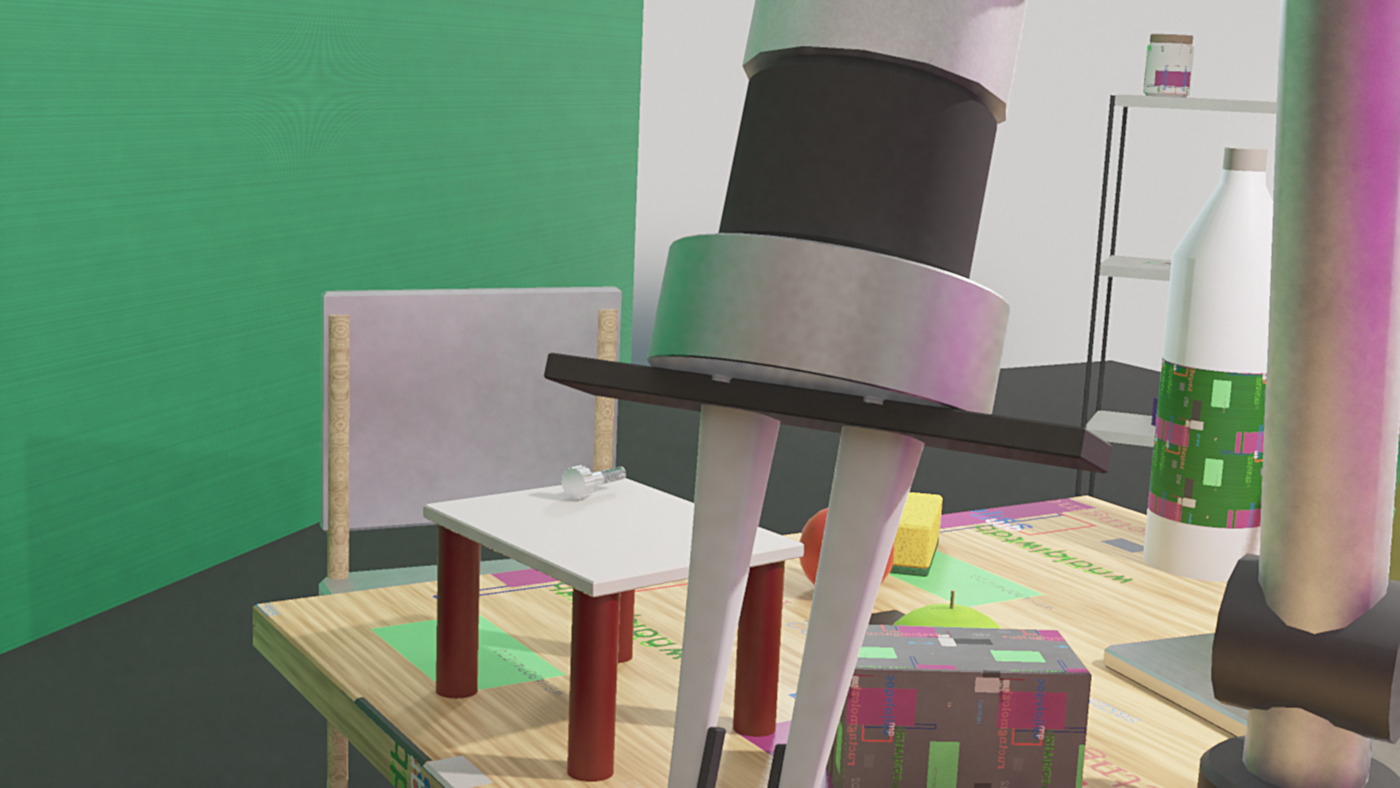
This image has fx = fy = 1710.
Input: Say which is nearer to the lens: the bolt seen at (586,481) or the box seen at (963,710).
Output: The box
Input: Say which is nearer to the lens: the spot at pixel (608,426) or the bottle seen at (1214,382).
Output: The bottle seen at (1214,382)
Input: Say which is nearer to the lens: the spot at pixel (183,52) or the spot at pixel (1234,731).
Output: The spot at pixel (1234,731)
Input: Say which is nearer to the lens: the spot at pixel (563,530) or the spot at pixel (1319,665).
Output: The spot at pixel (1319,665)
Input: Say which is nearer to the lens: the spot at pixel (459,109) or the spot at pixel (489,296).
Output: The spot at pixel (489,296)
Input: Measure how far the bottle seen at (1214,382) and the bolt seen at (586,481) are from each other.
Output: 0.504 m
